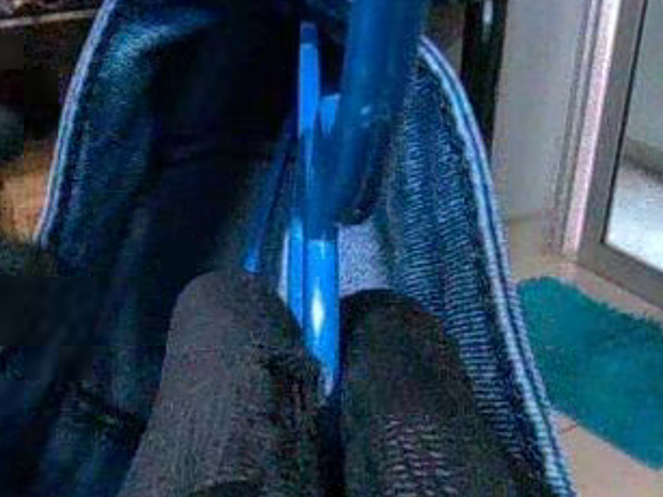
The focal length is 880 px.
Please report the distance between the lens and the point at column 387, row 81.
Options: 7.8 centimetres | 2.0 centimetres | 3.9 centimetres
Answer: 7.8 centimetres
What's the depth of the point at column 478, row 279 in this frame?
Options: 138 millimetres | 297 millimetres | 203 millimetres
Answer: 138 millimetres
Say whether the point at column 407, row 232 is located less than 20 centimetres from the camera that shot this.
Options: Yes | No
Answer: Yes
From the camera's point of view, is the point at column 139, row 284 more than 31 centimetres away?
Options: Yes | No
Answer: No
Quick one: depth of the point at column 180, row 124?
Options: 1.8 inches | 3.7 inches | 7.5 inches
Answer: 7.5 inches
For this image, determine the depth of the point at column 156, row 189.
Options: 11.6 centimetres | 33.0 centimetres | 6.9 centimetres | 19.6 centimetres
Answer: 19.6 centimetres
